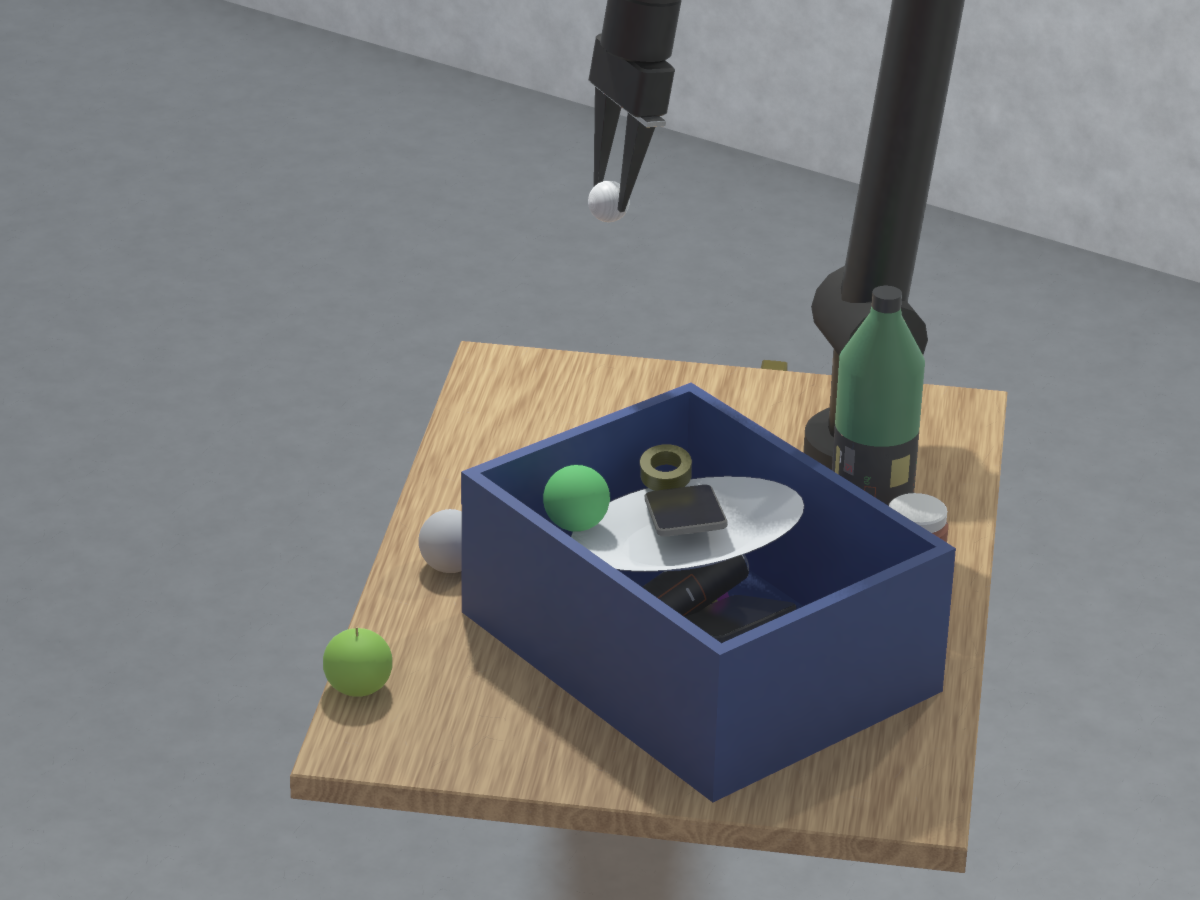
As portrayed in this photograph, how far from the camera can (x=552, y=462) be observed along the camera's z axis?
3237 mm

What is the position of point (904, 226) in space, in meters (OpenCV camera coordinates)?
(0.322, -0.237, 3.362)

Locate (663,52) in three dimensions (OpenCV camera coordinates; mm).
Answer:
(64, -398, 3175)

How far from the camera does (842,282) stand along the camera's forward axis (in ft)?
11.27

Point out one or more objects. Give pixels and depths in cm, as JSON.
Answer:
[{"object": "ball", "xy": [576, 498], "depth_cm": 315.6}]

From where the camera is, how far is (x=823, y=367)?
558.2 cm

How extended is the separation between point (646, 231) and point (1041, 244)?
2.451ft

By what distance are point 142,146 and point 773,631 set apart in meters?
3.59

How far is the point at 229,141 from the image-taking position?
631.3 cm

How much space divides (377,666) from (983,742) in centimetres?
173.9

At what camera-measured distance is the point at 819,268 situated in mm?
5900

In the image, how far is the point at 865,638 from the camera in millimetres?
3043

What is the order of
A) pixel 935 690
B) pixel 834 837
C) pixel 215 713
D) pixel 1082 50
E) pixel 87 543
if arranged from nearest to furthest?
pixel 834 837, pixel 935 690, pixel 215 713, pixel 87 543, pixel 1082 50

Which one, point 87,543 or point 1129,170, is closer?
point 87,543

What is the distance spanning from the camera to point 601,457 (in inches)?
129.15

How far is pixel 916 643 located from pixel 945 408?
596 mm

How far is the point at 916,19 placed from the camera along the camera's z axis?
3247 mm

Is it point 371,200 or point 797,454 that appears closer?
point 797,454
